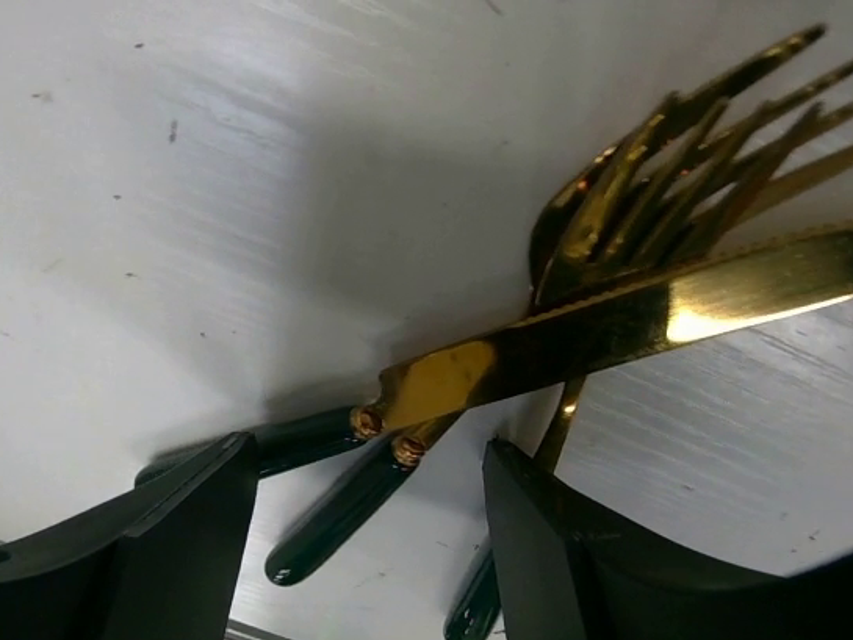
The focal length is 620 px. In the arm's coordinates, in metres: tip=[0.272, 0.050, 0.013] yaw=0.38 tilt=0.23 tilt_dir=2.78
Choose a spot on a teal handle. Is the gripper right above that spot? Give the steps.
Teal handle: at (362, 492)
Where the gripper would land: (366, 449)
Gap right in the image ~ -0.003 m
Gap up in the image ~ -0.020 m
Image right, in the arm's axes = (cos(yaw), sin(yaw)) = (cos(0.38), sin(0.38)) = (0.929, 0.371)
Image up, in the arm's axes = (-sin(yaw), cos(yaw)) = (-0.371, 0.929)
Move = gap right * image right + gap up * image up = -0.003 * (0.929, 0.371) + (-0.020) * (-0.371, 0.929) = (0.005, -0.020) m
Target = tip + move = (0.272, 0.050) + (0.005, -0.020) = (0.277, 0.030) m
Distance to move = sqrt(0.005**2 + (-0.020)**2) = 0.021 m
Lined up (within 0.02 m)? 0.021 >= 0.02, so no
